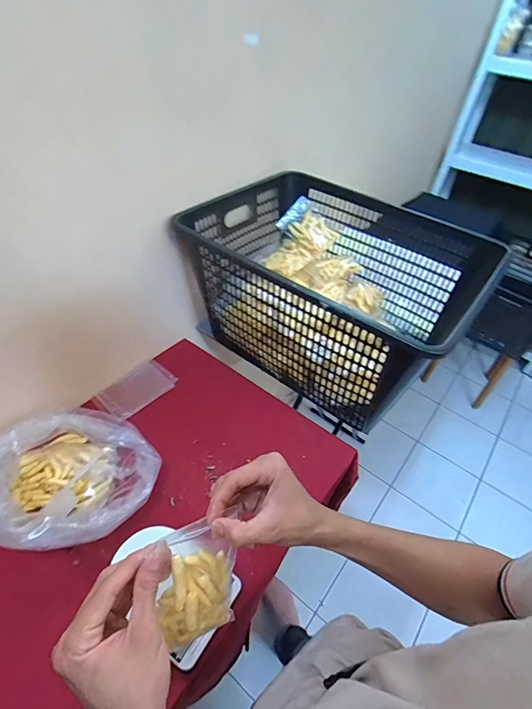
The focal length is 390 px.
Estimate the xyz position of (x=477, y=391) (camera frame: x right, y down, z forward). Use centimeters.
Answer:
(115.8, 20.4, 212.8)

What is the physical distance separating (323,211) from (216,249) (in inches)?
16.18

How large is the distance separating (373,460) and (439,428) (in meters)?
0.435

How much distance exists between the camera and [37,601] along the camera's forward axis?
0.565 m

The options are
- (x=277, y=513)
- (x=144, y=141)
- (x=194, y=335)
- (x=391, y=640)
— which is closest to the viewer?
(x=277, y=513)

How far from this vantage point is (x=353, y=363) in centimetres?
65.7

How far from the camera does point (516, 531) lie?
163.4 cm

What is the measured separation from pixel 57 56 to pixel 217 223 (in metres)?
0.390

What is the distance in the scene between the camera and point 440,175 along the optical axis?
2009mm

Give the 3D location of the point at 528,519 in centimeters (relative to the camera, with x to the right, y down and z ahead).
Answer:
(112.7, 70.7, 166.2)

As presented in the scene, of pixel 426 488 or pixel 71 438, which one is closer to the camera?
pixel 71 438

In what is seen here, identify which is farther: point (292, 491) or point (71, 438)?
point (71, 438)

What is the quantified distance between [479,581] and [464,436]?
170.5 centimetres

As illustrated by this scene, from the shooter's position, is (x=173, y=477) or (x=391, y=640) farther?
(x=173, y=477)

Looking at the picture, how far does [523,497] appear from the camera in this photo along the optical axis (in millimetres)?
1706

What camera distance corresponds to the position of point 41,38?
20.76 inches

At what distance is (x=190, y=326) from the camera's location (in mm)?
978

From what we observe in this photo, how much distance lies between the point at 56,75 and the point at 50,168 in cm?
13.8

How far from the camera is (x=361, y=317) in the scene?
1.859ft

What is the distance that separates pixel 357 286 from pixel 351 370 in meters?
0.321

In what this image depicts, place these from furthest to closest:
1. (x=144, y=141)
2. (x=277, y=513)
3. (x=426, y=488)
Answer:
(x=426, y=488)
(x=144, y=141)
(x=277, y=513)

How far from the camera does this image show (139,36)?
51.0 cm

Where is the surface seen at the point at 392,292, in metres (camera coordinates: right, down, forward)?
(0.311, -0.153, 0.950)
